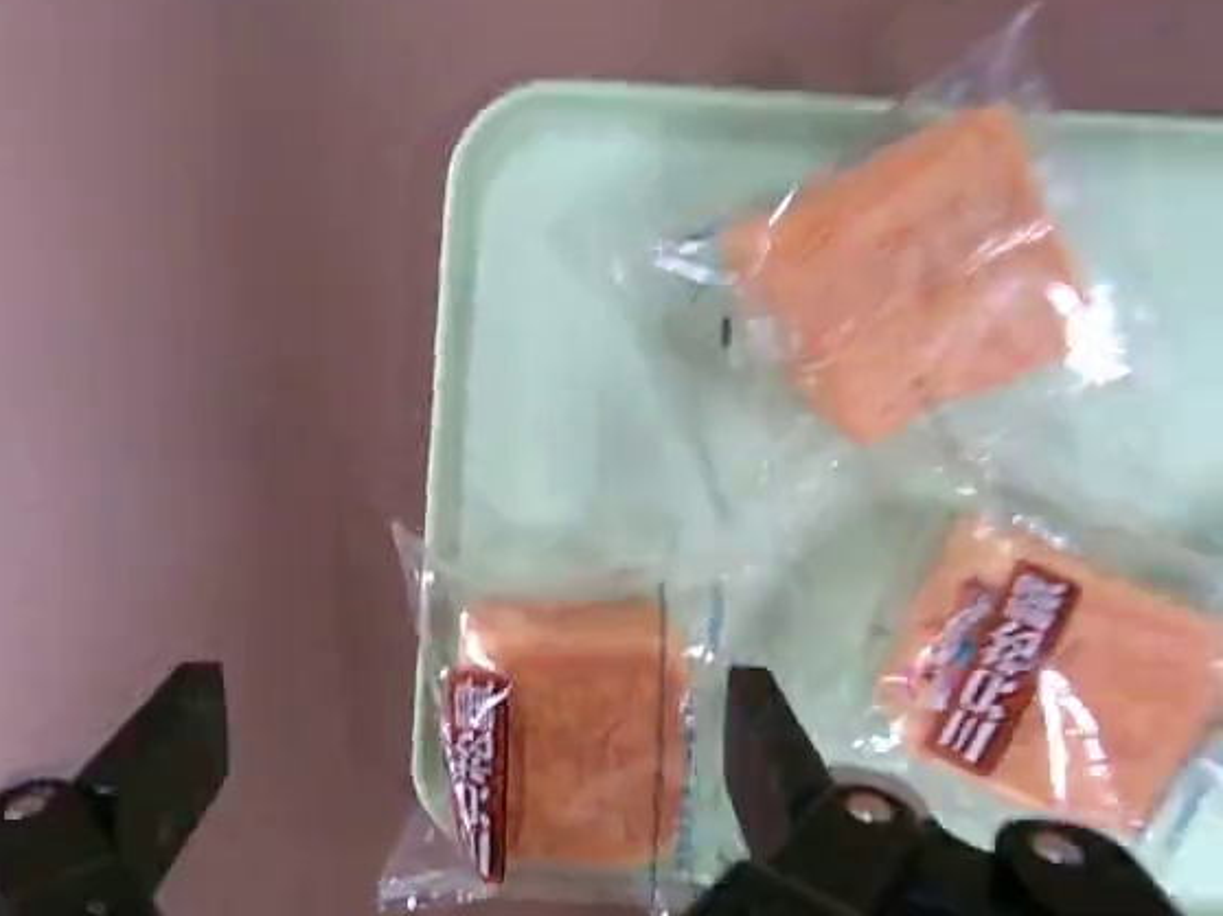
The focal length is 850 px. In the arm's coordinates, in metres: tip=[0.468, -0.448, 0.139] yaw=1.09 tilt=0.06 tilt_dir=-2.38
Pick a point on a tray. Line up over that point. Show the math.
Tray: at (553, 428)
Going straight down, the gripper lands at: (529, 506)
Error right in the picture: about 0.008 m
Error up in the picture: about 0.027 m
Picture right, in the arm's axes = (cos(yaw), sin(yaw)) = (cos(1.09), sin(1.09)) = (0.462, 0.887)
Picture up, in the arm's axes = (-sin(yaw), cos(yaw)) = (-0.887, 0.462)
Move = error right * picture right + error up * picture up = 0.008 * (0.462, 0.887) + 0.027 * (-0.887, 0.462) = (-0.020, 0.020) m
Target = tip + move = (0.468, -0.448) + (-0.020, 0.020) = (0.448, -0.428) m
Distance to move = sqrt((-0.020)^2 + 0.020^2) = 0.028 m
Lined up already (within 0.02 m)? 0.028 >= 0.02, so no
